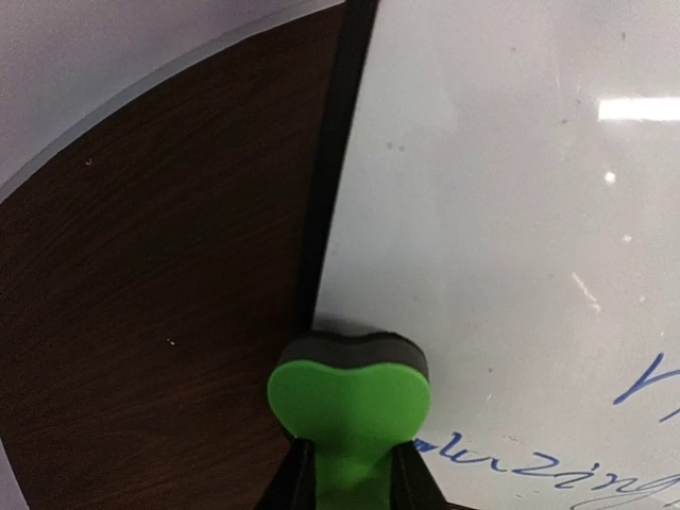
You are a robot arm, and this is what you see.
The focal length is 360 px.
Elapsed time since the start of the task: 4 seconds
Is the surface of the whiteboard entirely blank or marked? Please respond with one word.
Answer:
Marked
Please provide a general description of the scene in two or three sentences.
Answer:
A gripper with dark fingers holds a green object with a dark grey layer at the edge of a glossy white board. The board has a black border and some blue handwriting, and it rests on a dark brown wood-grain surface. Light reflects off the board near the upper right, and a pale area lies beyond the curved edge of the wooden surface.
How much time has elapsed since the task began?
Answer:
4 seconds
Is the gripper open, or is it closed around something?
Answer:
Closed around an object
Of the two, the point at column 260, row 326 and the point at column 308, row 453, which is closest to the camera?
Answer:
The point at column 308, row 453.
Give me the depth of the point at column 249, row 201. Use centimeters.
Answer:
20.2 centimetres.
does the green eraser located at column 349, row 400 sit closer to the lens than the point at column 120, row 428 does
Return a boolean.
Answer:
True
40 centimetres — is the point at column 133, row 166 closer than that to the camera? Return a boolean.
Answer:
True
